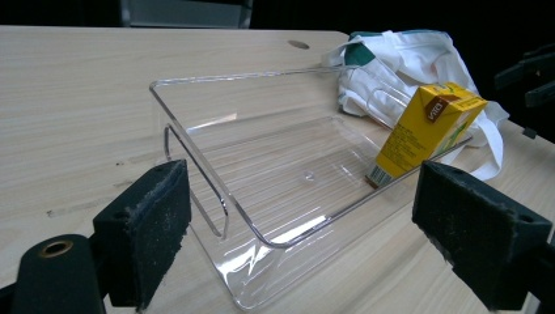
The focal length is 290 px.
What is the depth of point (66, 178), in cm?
22.4
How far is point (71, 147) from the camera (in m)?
0.249
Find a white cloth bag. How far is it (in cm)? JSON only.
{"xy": [409, 59], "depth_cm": 46.6}
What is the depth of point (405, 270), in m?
0.236
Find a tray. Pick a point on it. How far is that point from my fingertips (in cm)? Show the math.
Where the fingertips would meet: at (301, 176), depth ~ 11.4 cm
Tray: at (286, 202), depth ~ 26.2 cm
Forward = object depth - fingertip depth = 26.2 - 11.4 = 14.8 cm
Right of the fingertips ~ -0.2 cm
Down from the fingertips ~ 3.4 cm
Total distance = sqrt(forward**2 + right**2 + down**2) = sqrt(14.8**2 + (-0.2)**2 + 3.4**2) = 15.2 cm
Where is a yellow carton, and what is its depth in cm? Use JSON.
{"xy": [444, 107], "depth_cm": 22.6}
